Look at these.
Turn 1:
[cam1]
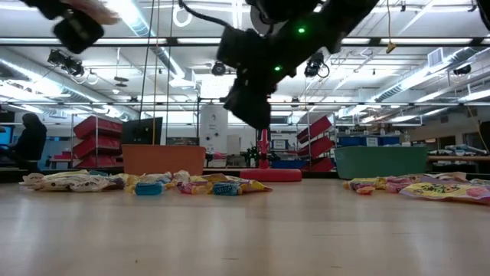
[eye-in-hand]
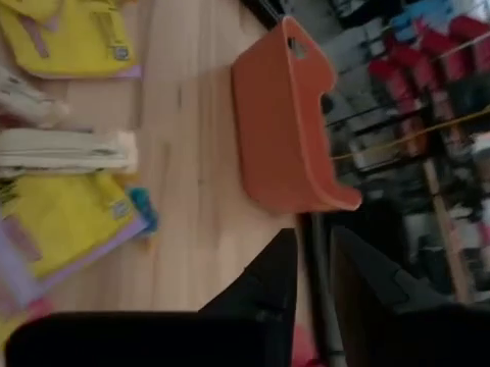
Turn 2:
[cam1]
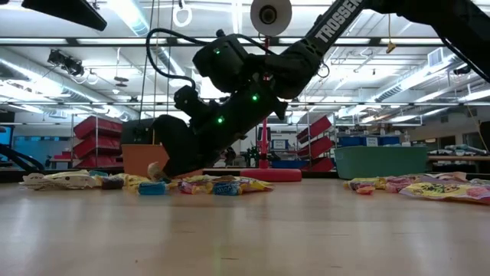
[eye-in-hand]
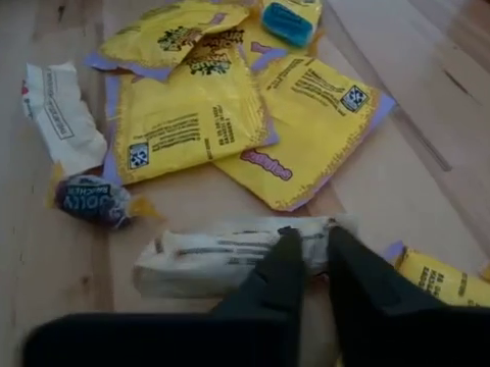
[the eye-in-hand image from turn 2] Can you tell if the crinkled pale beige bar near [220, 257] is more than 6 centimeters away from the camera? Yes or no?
Yes.
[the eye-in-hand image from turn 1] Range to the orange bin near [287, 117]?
31 centimeters.
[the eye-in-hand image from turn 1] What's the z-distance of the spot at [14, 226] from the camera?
16 centimeters.
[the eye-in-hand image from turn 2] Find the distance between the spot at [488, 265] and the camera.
11 centimeters.
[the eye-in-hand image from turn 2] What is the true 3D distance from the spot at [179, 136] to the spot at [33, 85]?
8 centimeters.
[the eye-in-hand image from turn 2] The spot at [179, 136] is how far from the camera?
15 centimeters.
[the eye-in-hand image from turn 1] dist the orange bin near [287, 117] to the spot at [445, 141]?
304 centimeters.
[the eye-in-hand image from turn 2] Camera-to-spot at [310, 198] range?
13 centimeters.
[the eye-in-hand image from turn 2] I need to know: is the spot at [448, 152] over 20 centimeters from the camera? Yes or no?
No.
